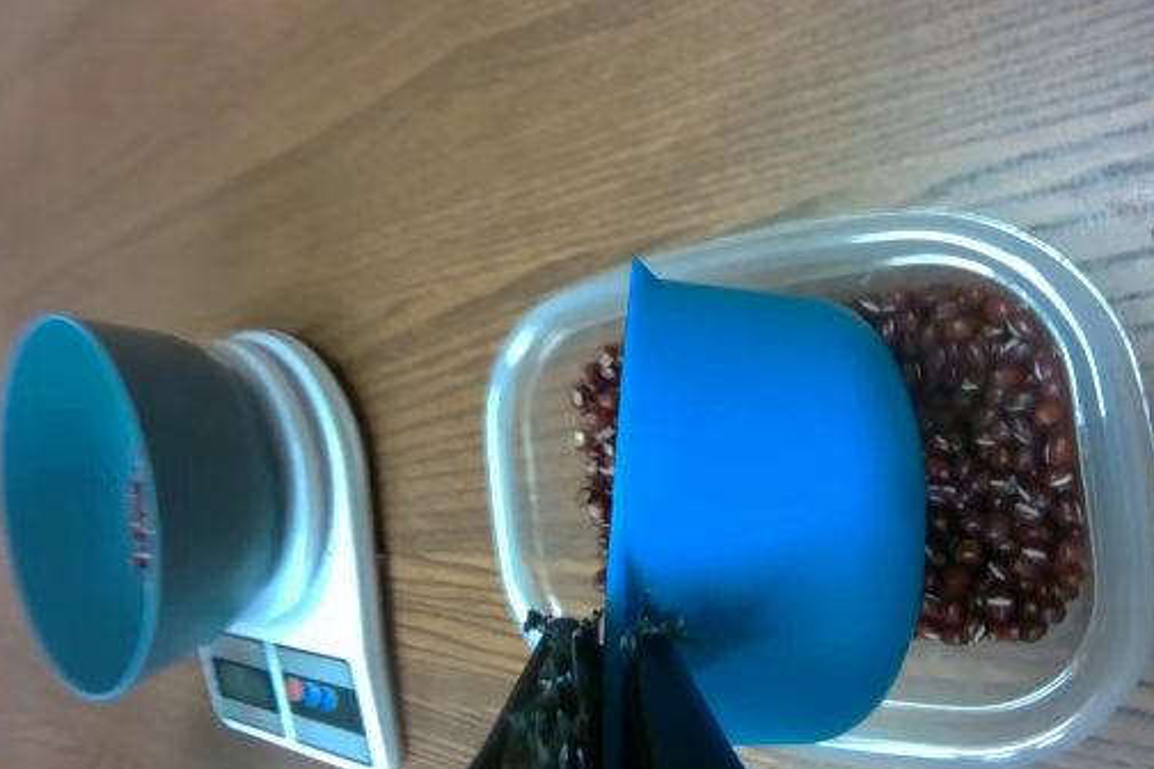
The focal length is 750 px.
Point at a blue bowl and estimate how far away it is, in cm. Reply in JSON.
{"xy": [90, 392], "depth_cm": 37.4}
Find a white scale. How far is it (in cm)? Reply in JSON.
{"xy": [298, 678], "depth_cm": 37.6}
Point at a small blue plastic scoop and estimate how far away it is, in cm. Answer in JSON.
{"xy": [765, 529], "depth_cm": 10.5}
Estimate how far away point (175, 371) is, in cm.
30.5
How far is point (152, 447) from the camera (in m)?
0.276
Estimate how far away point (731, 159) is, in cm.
25.0
